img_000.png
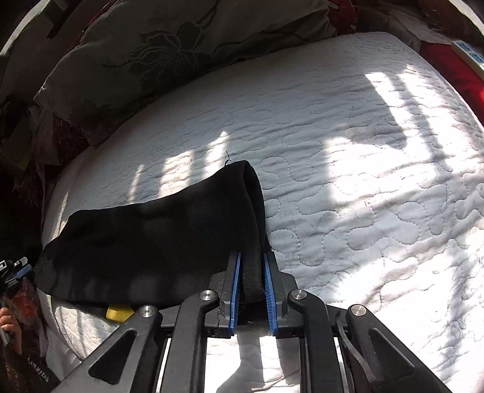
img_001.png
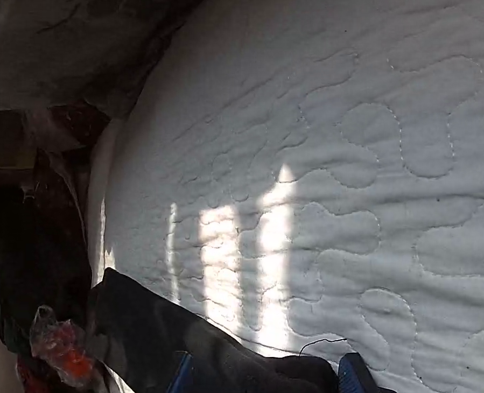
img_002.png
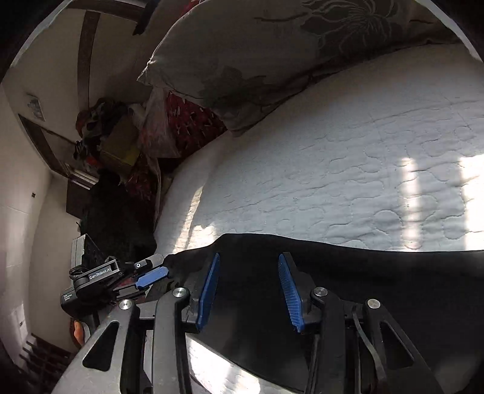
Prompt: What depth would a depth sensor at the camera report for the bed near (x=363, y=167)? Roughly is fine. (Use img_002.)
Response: Roughly 5 inches.

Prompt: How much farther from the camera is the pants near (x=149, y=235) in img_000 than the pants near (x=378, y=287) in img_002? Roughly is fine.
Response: 3 inches.

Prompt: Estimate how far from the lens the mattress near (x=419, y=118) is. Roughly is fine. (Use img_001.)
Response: Roughly 3 inches.

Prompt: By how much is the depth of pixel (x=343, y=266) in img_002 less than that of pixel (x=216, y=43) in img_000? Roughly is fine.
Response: 5 inches.

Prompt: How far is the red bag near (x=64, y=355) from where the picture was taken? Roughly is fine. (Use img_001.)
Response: Roughly 28 inches.

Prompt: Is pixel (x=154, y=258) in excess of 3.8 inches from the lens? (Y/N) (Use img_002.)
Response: Y.

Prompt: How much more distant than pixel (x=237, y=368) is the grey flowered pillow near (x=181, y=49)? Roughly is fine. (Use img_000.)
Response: Roughly 6 inches.

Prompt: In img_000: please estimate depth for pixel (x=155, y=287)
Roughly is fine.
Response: Roughly 6 inches.

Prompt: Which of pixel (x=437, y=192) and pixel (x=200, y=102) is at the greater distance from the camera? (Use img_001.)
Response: Pixel (x=200, y=102).

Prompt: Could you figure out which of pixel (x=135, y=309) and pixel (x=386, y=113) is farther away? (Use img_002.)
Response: Pixel (x=386, y=113).

